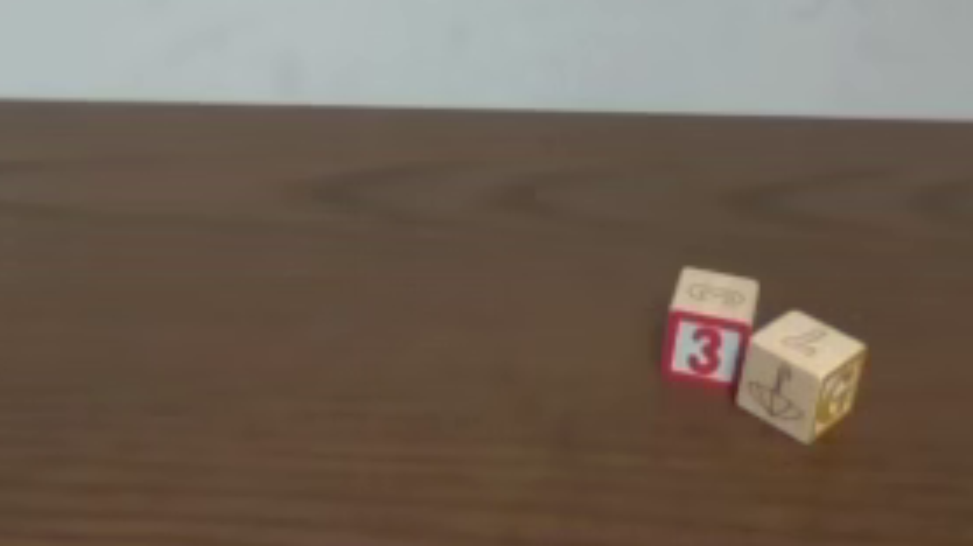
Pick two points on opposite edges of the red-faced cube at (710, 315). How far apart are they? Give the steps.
Actual size ≈ 4.1 cm
Edge pixels: (697, 383), (719, 273)
Size in pixels = √((719 − 697)² + (383 − 273)²) = 112 px
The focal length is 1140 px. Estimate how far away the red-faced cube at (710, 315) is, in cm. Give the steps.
Depth = focal length × actual size / size in pixels = 1140 × 4.1 / 112 = 41.7 cm
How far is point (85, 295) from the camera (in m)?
0.44
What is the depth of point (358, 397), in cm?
39.8
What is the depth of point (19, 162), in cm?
53.5
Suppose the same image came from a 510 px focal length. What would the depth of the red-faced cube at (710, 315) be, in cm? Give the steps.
Depth = focal length × actual size / size in pixels = 510 × 4.1 / 112 = 18.7 cm
